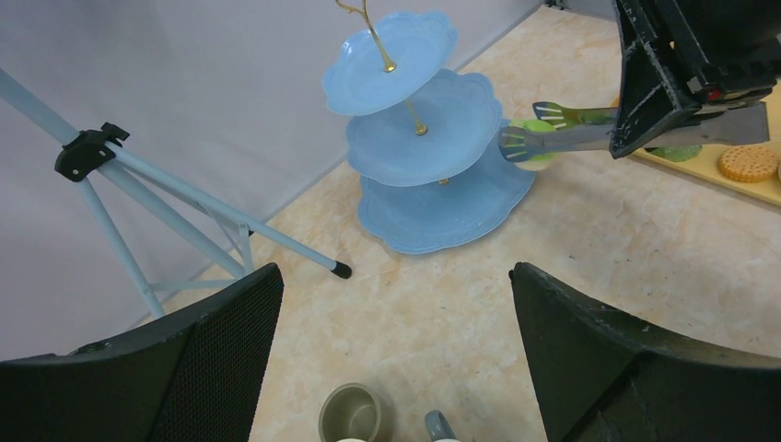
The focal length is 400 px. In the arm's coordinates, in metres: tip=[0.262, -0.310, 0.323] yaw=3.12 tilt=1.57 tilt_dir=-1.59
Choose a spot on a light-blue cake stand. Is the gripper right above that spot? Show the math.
Light-blue cake stand: at (470, 181)
Spot straight below the gripper: (515, 440)
Error right in the image ≈ 0.000 m
Error up in the image ≈ 0.322 m
Image right, in the arm's axes = (cos(yaw), sin(yaw)) = (cos(3.12), sin(3.12)) = (-1.000, 0.022)
Image up, in the arm's axes = (-sin(yaw), cos(yaw)) = (-0.022, -1.000)
Move = error right · image right + error up · image up = 0.000 · (-1.000, 0.022) + 0.322 · (-0.022, -1.000) = (-0.007, -0.322) m
Goal = tip + move = (0.262, -0.310) + (-0.007, -0.322) = (0.255, -0.632) m
Length of the move = √((-0.007)² + (-0.322)²) = 0.322 m
Lined up (within 0.02 m)? 0.322 ≥ 0.02, so no
